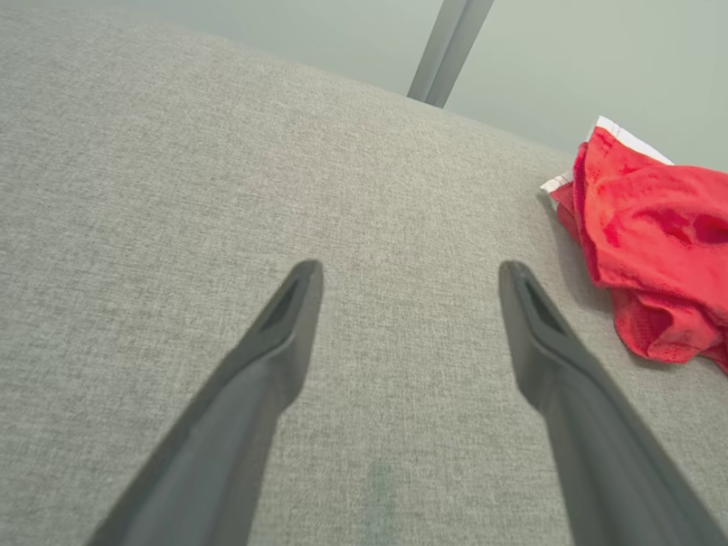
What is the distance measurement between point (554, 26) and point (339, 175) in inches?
22.39

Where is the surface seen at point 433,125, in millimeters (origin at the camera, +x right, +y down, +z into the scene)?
(58, -124, 354)

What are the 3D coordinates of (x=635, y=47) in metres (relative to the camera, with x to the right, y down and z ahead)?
(0.425, -0.354, 0.628)

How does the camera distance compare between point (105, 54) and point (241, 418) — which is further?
point (105, 54)

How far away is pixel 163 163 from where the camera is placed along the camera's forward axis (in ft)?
0.716

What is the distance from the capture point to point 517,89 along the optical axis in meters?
0.690

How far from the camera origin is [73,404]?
141 mm

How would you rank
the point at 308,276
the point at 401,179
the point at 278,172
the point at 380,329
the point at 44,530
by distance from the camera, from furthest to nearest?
the point at 401,179, the point at 278,172, the point at 380,329, the point at 44,530, the point at 308,276

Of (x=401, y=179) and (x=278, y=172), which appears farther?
(x=401, y=179)

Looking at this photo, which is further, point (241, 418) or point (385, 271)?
point (385, 271)

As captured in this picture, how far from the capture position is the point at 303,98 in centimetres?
31.2

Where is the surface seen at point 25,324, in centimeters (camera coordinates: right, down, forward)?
(-11.2, 1.7, 15.1)

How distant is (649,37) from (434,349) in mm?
714

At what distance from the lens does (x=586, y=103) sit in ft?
2.291

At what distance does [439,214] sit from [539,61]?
0.551m

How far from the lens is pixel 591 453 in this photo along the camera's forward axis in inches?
2.48

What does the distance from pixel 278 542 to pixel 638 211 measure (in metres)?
0.254

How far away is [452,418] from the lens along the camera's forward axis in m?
0.174

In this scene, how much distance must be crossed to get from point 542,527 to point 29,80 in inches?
12.70

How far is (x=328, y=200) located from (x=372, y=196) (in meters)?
0.028

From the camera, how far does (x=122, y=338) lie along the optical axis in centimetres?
15.8

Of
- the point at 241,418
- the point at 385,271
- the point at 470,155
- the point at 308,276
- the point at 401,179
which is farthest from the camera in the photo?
the point at 470,155

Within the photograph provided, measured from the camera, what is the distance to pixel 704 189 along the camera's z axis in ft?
0.861
